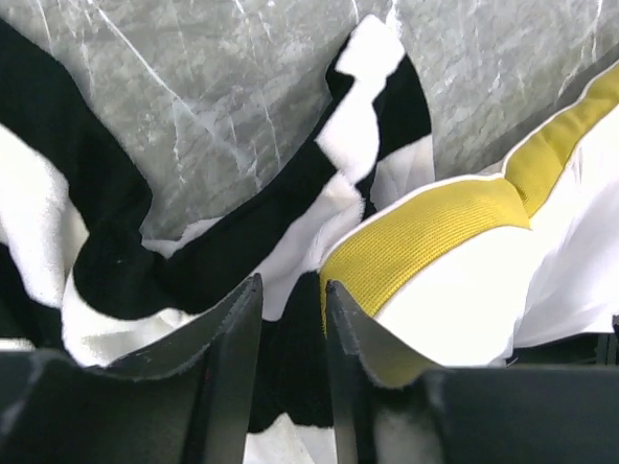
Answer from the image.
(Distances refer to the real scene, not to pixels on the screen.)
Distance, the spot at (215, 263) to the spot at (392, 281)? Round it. Around 10 centimetres.
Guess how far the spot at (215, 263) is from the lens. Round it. Maybe 23 centimetres.
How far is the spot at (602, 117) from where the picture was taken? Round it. About 29 centimetres.
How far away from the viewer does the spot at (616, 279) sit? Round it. Approximately 30 centimetres.
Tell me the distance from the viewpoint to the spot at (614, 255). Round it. Its depth is about 30 centimetres.
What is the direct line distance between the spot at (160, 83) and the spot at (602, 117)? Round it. ~30 centimetres
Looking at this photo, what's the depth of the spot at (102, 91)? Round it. Close to 21 centimetres.
